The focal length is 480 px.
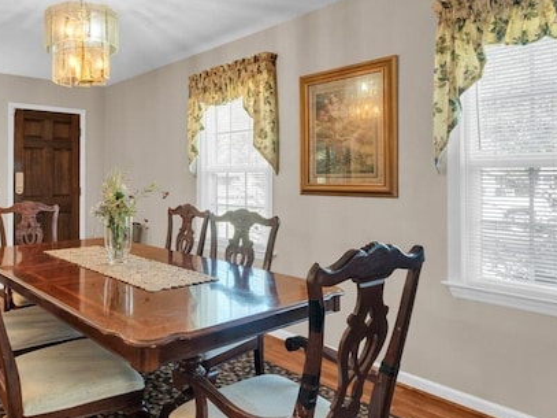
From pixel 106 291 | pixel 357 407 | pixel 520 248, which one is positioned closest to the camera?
pixel 357 407

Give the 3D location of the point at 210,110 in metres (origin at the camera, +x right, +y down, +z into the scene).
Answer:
(-0.66, -0.94, 4.44)

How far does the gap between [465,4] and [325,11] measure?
1061mm

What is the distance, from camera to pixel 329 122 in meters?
3.37

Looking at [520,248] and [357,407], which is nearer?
[357,407]

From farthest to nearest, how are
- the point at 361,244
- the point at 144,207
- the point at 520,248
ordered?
the point at 144,207
the point at 361,244
the point at 520,248

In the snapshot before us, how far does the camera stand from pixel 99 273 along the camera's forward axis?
237 cm

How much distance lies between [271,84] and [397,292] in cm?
178

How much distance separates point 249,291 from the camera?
2.11m

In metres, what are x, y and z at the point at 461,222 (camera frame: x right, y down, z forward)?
(0.99, 0.07, 2.78)

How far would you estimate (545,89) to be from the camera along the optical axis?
8.13 ft

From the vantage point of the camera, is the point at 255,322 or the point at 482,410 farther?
the point at 482,410

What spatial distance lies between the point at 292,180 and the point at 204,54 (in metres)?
1.66

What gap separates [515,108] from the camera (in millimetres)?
2592

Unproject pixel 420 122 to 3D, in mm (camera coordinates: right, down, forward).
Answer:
(827, -515, 2905)

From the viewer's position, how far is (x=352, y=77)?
3207mm

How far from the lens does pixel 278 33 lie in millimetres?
3715

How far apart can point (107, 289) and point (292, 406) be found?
3.04 feet

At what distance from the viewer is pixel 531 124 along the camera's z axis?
2.54 meters

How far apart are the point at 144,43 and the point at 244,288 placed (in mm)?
2880

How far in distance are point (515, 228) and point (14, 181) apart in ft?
16.2

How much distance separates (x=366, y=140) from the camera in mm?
3157

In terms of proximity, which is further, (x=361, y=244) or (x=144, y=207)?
(x=144, y=207)
